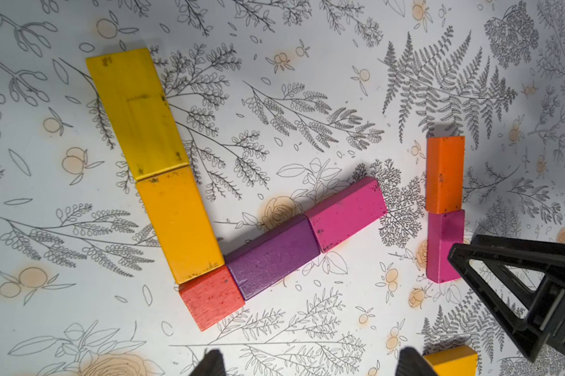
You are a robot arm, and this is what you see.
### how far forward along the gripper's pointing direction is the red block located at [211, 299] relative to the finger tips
It's 70 millimetres.

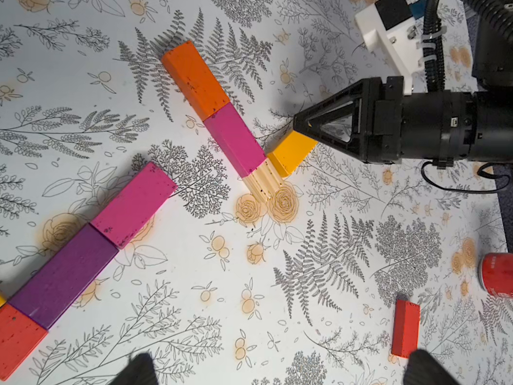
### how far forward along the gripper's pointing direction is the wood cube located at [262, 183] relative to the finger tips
It's 214 millimetres.

